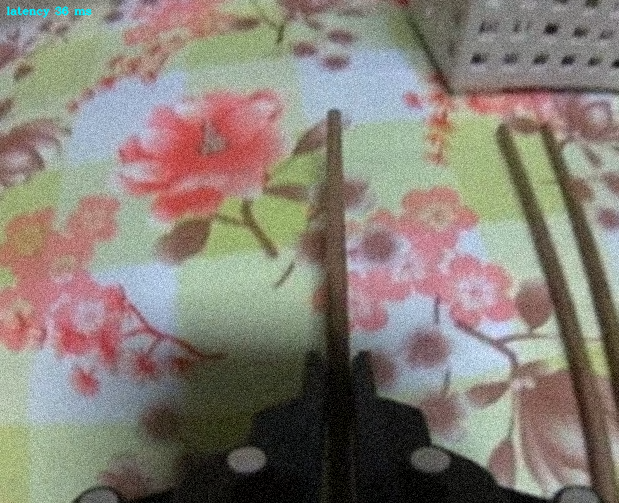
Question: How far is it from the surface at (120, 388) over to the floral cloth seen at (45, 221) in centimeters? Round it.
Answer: Looks like 9 centimeters.

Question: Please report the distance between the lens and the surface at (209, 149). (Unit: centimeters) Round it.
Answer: 20 centimeters, roughly.

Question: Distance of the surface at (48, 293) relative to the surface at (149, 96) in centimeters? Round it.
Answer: Looks like 11 centimeters.

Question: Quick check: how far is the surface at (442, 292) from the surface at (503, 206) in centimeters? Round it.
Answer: They're about 5 centimeters apart.

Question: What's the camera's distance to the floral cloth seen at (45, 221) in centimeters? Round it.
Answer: The depth is 18 centimeters.

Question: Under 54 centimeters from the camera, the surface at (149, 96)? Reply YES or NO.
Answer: YES.

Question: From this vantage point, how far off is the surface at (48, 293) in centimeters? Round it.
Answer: Close to 17 centimeters.

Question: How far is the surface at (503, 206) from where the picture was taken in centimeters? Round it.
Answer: Roughly 18 centimeters.

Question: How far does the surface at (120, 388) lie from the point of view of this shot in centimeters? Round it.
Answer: Roughly 15 centimeters from the viewpoint.

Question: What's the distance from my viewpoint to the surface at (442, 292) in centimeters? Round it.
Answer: Somewhere near 16 centimeters.

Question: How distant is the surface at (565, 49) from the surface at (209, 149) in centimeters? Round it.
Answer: approx 17 centimeters

